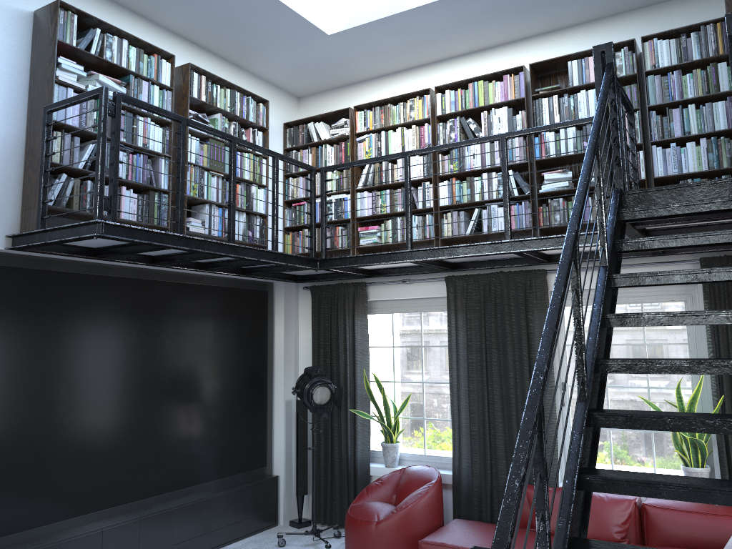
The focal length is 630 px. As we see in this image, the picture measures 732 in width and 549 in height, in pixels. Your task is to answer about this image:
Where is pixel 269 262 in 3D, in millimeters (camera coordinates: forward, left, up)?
(5058, 768, -109)

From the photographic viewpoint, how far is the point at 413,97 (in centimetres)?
617

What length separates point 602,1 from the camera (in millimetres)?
5207

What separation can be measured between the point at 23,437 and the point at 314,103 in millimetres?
4359

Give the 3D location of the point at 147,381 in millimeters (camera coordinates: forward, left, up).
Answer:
(5196, 1791, -1085)

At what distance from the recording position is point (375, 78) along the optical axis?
21.8 ft

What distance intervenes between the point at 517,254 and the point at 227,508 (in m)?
3.45

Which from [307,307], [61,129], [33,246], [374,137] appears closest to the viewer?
[33,246]

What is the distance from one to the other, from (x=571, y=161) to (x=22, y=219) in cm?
425

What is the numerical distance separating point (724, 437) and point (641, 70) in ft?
9.60

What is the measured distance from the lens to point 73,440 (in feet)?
15.1

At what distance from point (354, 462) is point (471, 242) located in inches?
94.2

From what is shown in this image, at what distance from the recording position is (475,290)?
570 centimetres

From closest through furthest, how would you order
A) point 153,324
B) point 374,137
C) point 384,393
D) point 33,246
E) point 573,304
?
point 573,304
point 33,246
point 153,324
point 384,393
point 374,137

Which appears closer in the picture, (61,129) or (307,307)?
(61,129)

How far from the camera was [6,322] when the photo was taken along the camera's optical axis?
4.26m

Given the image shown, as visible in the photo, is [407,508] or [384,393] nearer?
[407,508]

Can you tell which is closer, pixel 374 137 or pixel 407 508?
pixel 407 508

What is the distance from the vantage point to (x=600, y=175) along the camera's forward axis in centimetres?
279

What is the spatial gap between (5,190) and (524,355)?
4112mm

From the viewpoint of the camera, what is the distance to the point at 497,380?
17.9 feet

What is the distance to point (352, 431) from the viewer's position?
6133mm

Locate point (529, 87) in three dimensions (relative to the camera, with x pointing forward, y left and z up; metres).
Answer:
(5.58, -1.44, 1.42)
